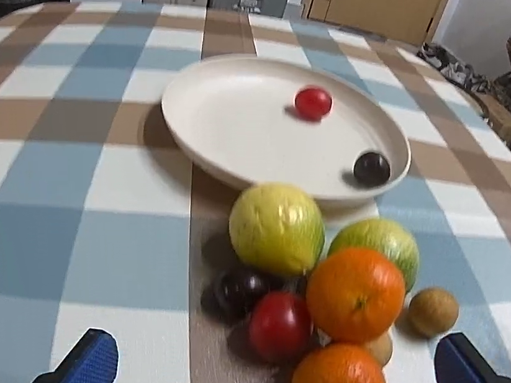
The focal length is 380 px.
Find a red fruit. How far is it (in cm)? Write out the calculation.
Location: (312, 103)
Endpoints: (294, 98), (331, 110)
Apparent size = √((331 - 294)² + (110 - 98)²) = 39 px
Physical size ≈ 3.3 cm
Distance from the camera = focal length × physical size / apparent size = 380 × 3.3 / 39 = 32.2 cm
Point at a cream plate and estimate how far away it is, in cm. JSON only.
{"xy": [224, 125], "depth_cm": 29.4}
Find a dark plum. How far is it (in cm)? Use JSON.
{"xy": [371, 169], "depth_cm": 26.7}
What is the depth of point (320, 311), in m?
0.153
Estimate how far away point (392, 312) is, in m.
0.149
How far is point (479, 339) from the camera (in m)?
0.211
